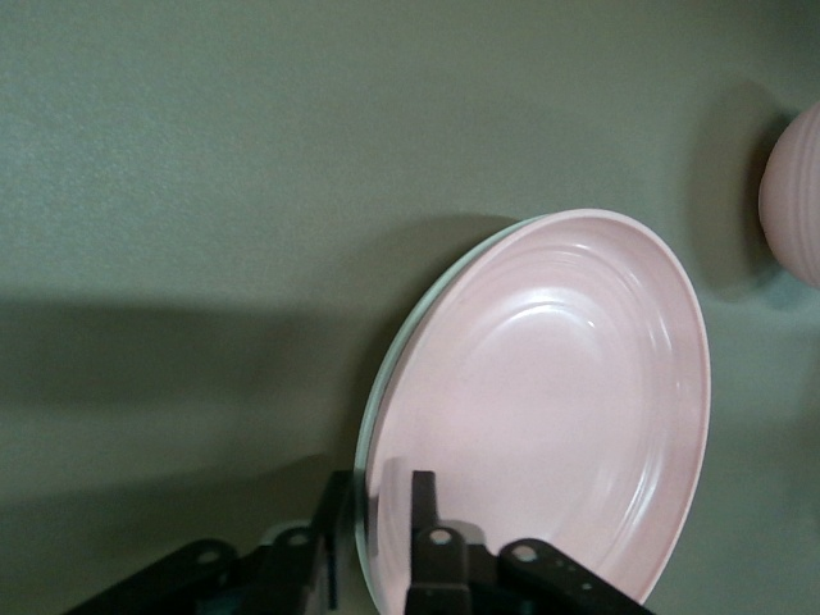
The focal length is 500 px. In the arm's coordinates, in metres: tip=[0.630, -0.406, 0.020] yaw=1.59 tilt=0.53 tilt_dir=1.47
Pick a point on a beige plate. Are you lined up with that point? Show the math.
Beige plate: at (372, 423)
Spot straight below the gripper: (373, 491)
Gap right in the image ~ 0.000 m
Gap up in the image ~ 0.024 m
Image right, in the arm's axes = (cos(yaw), sin(yaw)) = (cos(1.59), sin(1.59)) = (-0.019, 1.000)
Image up, in the arm's axes = (-sin(yaw), cos(yaw)) = (-1.000, -0.019)
Move = gap right * image right + gap up * image up = 0.000 * (-0.019, 1.000) + 0.024 * (-1.000, -0.019) = (-0.024, 0.000) m
New position = tip + move = (0.630, -0.406) + (-0.024, 0.000) = (0.606, -0.406) m
Distance to move = sqrt((-0.024)**2 + 0.000**2) = 0.024 m
Lined up (within 0.02 m)? 0.024 >= 0.02, so no
